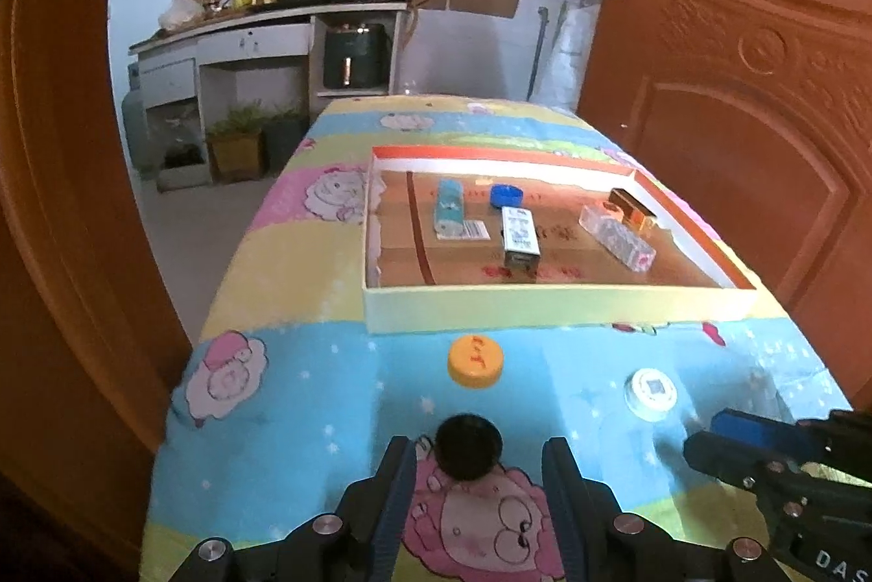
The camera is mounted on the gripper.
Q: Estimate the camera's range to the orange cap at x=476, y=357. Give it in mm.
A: 208 millimeters
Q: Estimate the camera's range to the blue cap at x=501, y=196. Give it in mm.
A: 337 millimeters
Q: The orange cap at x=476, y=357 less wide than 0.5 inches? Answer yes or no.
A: No
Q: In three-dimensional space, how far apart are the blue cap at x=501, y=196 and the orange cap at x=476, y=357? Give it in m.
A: 0.189 meters
